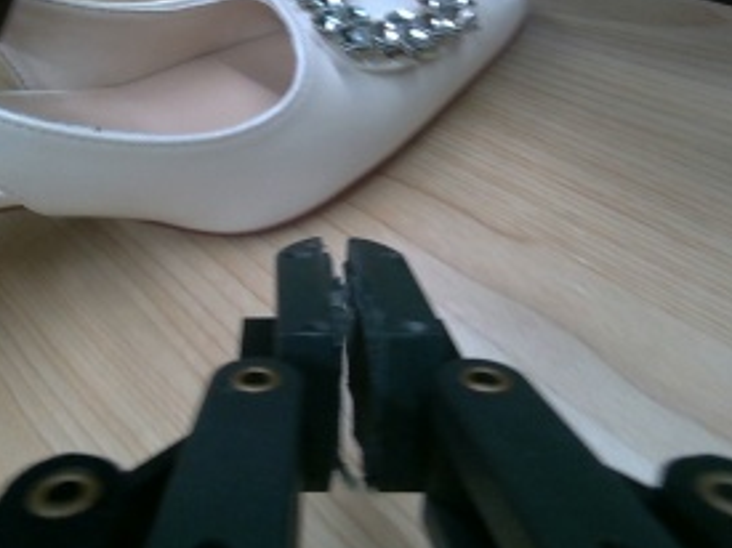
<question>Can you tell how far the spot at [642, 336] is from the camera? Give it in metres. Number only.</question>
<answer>0.137</answer>
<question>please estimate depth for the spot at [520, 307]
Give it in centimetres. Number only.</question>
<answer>14.4</answer>
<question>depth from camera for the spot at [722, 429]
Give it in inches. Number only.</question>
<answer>5.0</answer>
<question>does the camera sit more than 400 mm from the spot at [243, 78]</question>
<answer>No</answer>
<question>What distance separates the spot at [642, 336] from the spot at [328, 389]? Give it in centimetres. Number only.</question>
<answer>9.0</answer>
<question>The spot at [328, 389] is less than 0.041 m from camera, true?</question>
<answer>No</answer>
